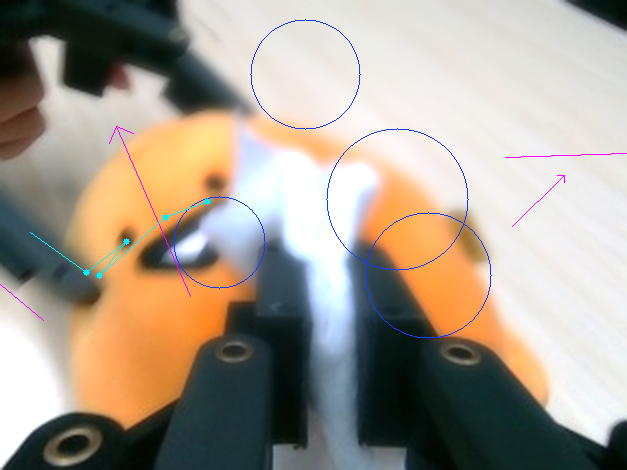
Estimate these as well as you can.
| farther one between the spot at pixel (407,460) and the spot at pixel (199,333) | spot at pixel (199,333) |
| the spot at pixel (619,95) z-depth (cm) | 37.9 |
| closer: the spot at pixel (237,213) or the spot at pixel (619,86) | spot at pixel (237,213) |
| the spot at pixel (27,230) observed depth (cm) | 11.9 |
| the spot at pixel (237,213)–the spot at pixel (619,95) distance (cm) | 37.9 |
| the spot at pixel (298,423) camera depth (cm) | 7.6 |
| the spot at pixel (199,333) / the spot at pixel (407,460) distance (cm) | 5.0 |
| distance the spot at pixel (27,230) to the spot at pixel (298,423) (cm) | 9.1 |
